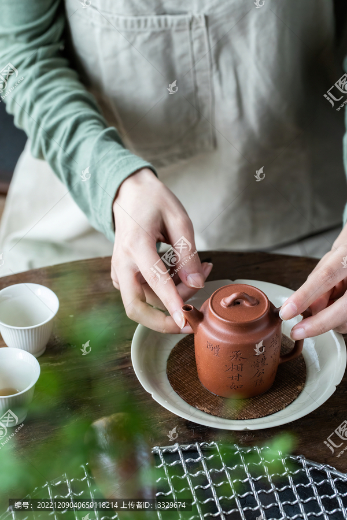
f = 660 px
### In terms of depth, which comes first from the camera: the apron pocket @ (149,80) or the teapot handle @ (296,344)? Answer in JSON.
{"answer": "teapot handle"}

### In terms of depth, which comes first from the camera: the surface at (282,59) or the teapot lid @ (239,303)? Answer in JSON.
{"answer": "teapot lid @ (239,303)"}

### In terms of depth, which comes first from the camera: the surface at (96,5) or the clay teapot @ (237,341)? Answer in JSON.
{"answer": "clay teapot @ (237,341)"}

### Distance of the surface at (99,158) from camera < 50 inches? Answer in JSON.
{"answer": true}

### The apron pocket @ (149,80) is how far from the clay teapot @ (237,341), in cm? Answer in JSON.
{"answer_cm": 33.4}

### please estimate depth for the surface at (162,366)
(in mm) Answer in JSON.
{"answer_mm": 570}

